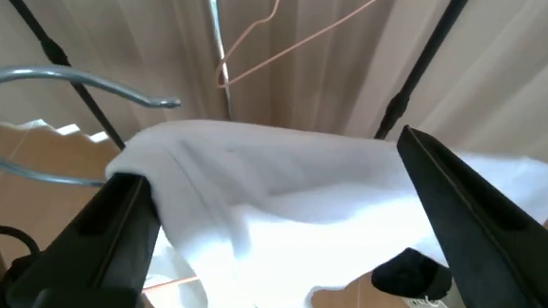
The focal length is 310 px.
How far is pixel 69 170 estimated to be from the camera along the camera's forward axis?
1319mm

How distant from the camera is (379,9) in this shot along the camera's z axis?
0.63 meters

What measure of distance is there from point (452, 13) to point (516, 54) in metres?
0.39

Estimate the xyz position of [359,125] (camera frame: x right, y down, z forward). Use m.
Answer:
(0.261, -0.089, 0.944)

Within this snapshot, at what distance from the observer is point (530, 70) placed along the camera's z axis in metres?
0.68

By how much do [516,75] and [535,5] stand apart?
7.09 inches

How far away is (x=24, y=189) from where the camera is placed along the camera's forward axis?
130.8cm

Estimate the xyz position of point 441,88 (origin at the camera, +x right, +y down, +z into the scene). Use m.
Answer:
(0.433, -0.168, 0.792)

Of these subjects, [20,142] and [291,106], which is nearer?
[291,106]

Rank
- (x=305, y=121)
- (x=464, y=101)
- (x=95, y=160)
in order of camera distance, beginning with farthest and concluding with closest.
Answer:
(x=95, y=160)
(x=305, y=121)
(x=464, y=101)

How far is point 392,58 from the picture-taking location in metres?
0.71

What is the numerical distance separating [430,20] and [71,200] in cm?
144.6

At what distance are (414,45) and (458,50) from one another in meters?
0.09

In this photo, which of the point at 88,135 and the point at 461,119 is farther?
the point at 88,135

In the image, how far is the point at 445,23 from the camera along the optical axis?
16.33 inches

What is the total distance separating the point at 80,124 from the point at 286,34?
1.05 m

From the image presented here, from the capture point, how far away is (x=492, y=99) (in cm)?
77.8

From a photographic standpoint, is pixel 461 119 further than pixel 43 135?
No

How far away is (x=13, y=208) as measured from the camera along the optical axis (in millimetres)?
1260

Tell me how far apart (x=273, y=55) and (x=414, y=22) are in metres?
0.35

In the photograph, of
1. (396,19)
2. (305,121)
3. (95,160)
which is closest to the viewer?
(396,19)

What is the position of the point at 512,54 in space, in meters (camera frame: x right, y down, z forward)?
(0.514, -0.214, 0.661)

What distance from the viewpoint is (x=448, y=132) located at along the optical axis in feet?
3.08
